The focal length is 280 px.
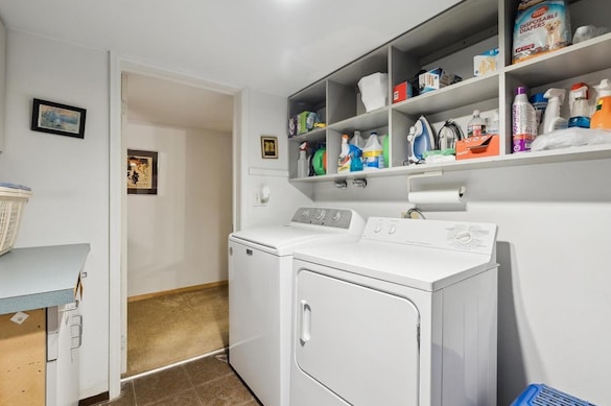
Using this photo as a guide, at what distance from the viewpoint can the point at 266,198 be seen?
2.41m

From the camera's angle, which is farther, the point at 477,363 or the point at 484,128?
the point at 484,128

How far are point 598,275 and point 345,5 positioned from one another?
1611 mm

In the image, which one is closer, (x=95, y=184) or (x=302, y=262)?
(x=302, y=262)

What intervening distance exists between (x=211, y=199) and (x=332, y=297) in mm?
3182

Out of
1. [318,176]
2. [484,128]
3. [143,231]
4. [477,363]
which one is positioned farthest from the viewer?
[143,231]

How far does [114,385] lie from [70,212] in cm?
113

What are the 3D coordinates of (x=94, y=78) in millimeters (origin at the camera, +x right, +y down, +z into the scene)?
(-1302, -764, 1756)

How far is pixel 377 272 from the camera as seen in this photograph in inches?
41.8

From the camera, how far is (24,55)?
158 cm

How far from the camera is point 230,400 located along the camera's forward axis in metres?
1.77

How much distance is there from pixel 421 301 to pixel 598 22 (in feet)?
4.42

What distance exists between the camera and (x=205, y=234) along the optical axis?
398 cm

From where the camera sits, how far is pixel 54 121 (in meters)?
1.63

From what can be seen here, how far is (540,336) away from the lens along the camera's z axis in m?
1.30

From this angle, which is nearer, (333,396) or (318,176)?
(333,396)

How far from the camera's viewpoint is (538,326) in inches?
51.6

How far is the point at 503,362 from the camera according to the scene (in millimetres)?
1404

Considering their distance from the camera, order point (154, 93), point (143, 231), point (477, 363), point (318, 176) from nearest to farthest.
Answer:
point (477, 363) → point (318, 176) → point (154, 93) → point (143, 231)

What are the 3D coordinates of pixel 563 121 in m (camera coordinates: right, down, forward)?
(1.07, -0.34, 1.19)

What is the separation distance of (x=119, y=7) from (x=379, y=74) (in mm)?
1411

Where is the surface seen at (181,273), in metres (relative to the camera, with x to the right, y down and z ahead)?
(-1.68, 0.96, 3.78)

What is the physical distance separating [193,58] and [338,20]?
1.00 meters
